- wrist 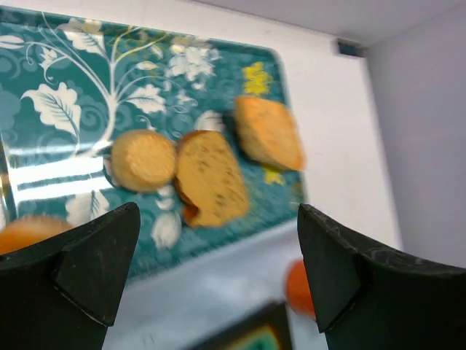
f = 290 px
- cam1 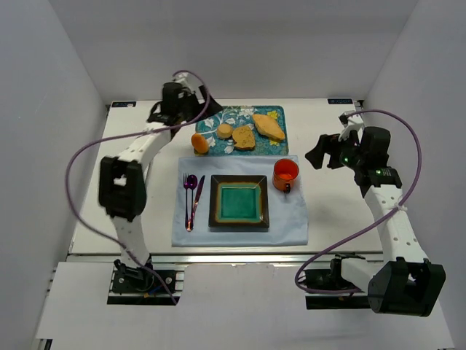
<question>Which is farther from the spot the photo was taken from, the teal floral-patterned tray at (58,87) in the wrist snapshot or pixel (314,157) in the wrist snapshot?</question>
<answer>pixel (314,157) in the wrist snapshot</answer>
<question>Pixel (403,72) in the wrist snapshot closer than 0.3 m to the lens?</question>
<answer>No.</answer>
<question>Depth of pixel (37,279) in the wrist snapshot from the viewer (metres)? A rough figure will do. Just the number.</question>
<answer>0.07</answer>
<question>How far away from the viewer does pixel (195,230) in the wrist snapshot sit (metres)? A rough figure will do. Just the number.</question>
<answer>0.34</answer>
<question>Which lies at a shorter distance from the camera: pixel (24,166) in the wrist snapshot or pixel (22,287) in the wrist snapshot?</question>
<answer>pixel (22,287) in the wrist snapshot</answer>
